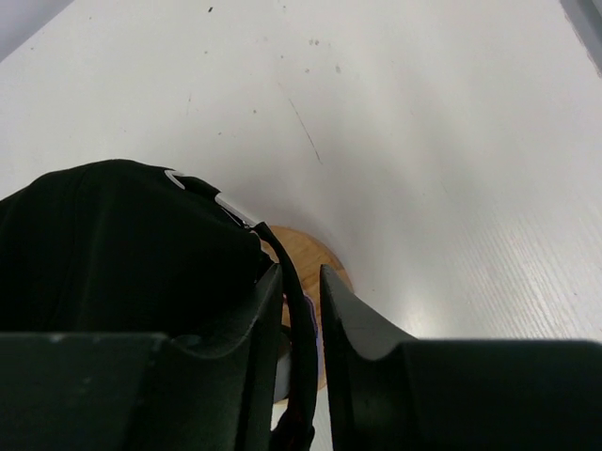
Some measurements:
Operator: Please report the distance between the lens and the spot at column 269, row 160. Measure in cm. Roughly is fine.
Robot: 35 cm.
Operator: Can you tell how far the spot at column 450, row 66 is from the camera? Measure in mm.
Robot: 292 mm.
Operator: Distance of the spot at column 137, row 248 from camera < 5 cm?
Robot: No.
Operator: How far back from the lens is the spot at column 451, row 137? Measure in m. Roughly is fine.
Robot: 0.29 m.
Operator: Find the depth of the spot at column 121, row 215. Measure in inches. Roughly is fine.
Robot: 5 in.
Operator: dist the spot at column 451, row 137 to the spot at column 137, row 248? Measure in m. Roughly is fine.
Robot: 0.25 m.
